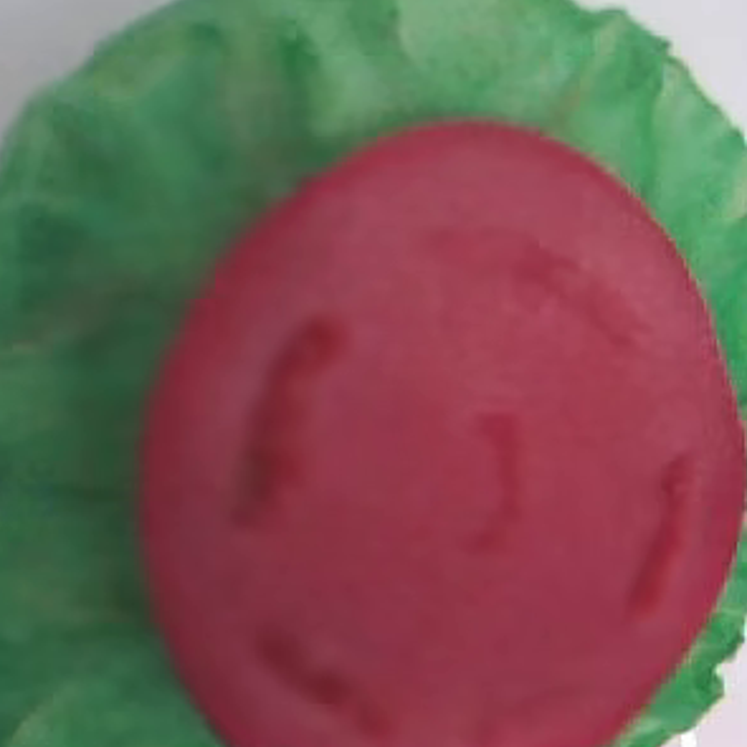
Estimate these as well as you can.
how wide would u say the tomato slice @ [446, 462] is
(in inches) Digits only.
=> 2.9
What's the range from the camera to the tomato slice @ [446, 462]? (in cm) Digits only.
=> 13.6
